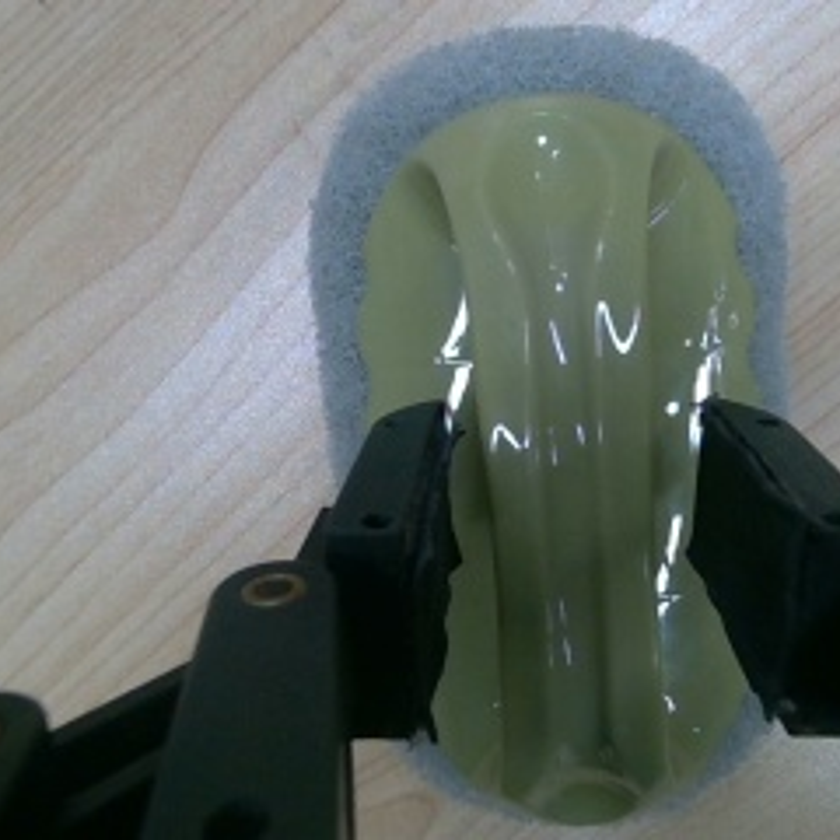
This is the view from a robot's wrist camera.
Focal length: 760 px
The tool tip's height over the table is 1.4 inches.
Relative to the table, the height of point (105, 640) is 0.0 inches.
